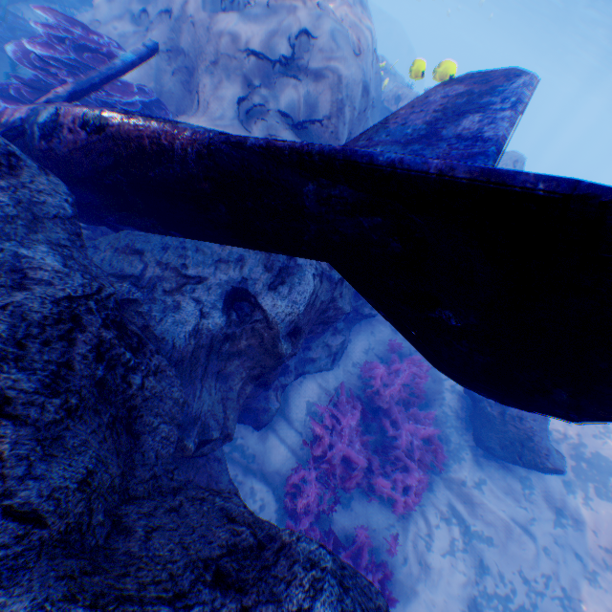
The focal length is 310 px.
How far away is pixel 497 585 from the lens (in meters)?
6.05

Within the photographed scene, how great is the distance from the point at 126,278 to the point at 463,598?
8.03 metres

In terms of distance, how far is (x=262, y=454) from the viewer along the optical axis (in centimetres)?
605

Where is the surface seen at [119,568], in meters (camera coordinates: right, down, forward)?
(-0.97, 1.36, 1.59)

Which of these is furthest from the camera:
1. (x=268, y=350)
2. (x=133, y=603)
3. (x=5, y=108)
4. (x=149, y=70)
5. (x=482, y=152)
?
(x=149, y=70)

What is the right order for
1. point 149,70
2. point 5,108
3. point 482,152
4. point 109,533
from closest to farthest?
point 109,533 < point 482,152 < point 5,108 < point 149,70

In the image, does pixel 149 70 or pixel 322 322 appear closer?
pixel 322 322

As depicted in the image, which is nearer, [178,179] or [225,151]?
[225,151]

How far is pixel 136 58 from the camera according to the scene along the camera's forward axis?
15.7ft

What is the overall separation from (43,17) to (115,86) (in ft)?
24.5

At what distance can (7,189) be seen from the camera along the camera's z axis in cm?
239

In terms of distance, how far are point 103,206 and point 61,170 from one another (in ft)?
1.71

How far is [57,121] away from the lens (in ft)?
9.57

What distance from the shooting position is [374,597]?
233cm

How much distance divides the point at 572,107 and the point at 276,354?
3979 inches

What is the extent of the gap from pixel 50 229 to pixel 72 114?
3.87ft

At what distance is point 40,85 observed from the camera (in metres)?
5.14

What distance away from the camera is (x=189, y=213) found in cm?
249

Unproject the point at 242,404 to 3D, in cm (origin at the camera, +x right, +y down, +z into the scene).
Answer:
(-115, 178, 551)

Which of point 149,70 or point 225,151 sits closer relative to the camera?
point 225,151

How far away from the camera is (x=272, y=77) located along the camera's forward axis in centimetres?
589

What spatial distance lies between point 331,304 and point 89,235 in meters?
4.48

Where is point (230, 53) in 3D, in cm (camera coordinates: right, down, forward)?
(-138, -464, 562)
